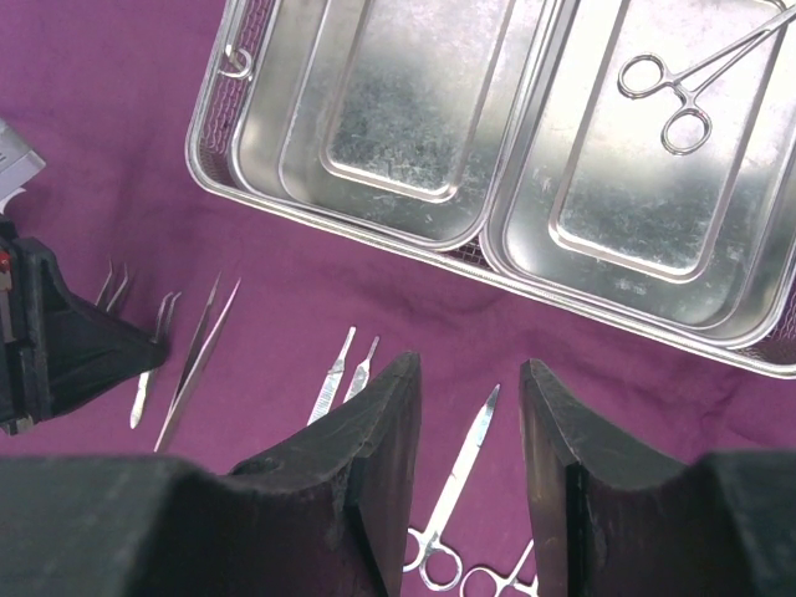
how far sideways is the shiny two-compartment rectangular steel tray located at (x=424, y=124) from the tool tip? 3.0 cm to the left
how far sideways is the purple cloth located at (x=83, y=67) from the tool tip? 27.7 cm to the left
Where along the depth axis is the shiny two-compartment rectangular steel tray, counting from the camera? 33.8 cm
